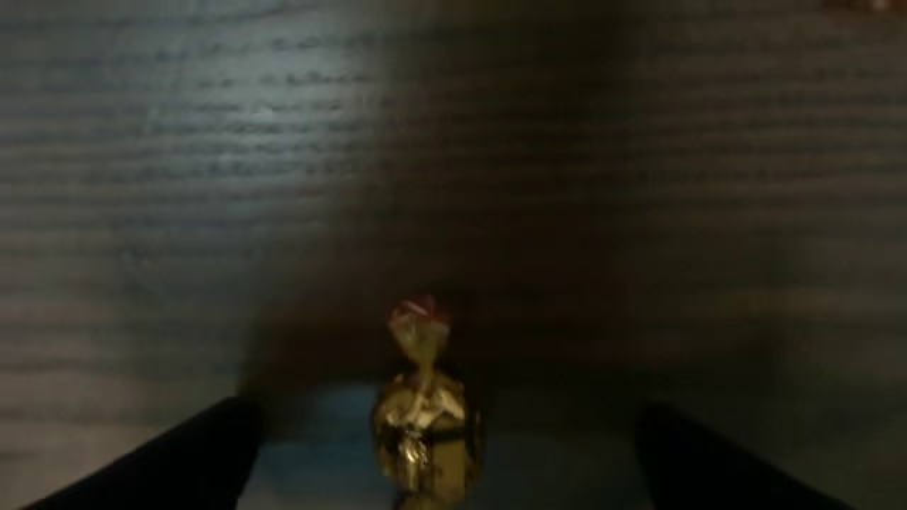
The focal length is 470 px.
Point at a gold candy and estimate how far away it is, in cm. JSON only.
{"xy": [423, 417], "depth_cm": 8.2}
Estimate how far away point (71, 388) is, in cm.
9.4
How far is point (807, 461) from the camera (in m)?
0.099
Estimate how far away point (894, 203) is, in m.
0.084
